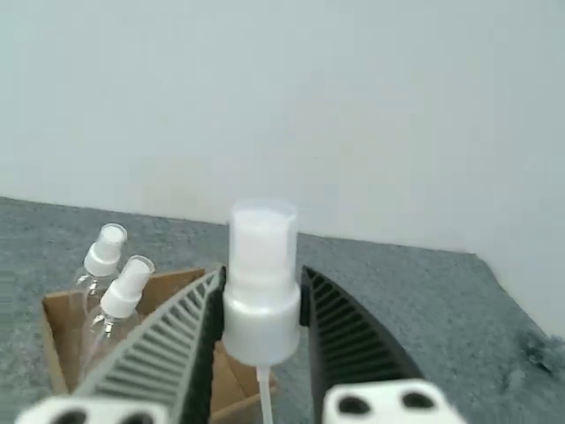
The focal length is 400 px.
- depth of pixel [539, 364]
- Approximately 24.4 inches.
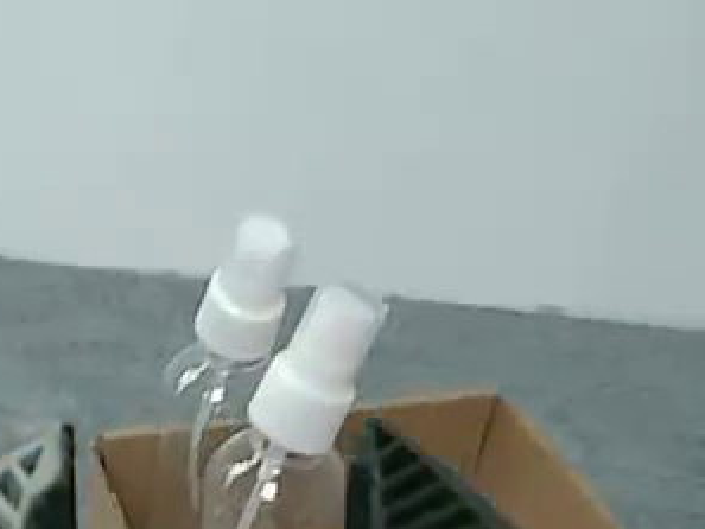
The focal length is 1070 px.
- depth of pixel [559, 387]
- Approximately 22.7 inches.
